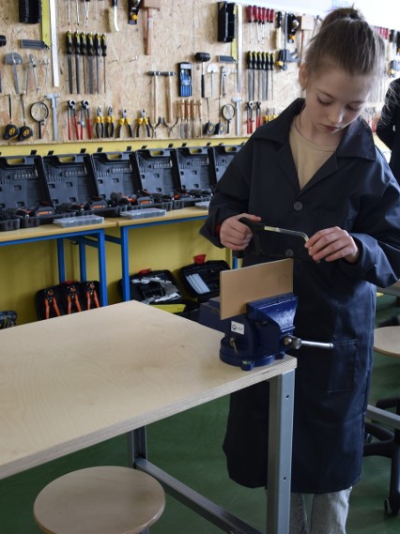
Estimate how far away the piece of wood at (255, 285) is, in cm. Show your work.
Edges: (219, 296), (293, 281)
Physical size across the view ≈ 14.4 cm
Size in the image = √((293 − 219)² + (296 − 281)²) = 76 px
Focal length ≈ 630 px
Depth = focal length × physical size ÷ size in the image = 630 × 14.4 ÷ 76 = 119.4 cm
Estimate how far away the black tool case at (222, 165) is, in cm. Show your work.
Edges: (240, 144), (214, 183)
Physical size across the view ≈ 31.6 cm
Size in the image = √((240 − 214)² + (183 − 144)²) = 47 px
Depth = focal length × physical size ÷ size in the image = 630 × 31.6 ÷ 47 = 423.6 cm
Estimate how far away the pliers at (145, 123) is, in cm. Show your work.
Edges: (143, 109), (141, 137)
Physical size across the view ≈ 17.3 cm
Size in the image = √((143 − 141)² + (137 − 109)²) = 28 px
Depth = focal length × physical size ÷ size in the image = 630 × 17.3 ÷ 28 = 389.2 cm
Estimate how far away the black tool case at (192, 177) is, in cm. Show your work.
Edges: (191, 146), (199, 201)
Physical size across the view ≈ 36.1 cm
Size in the image = √((199 − 191)² + (201 − 146)²) = 56 px
Depth = focal length × physical size ÷ size in the image = 630 × 36.1 ÷ 56 = 406.1 cm
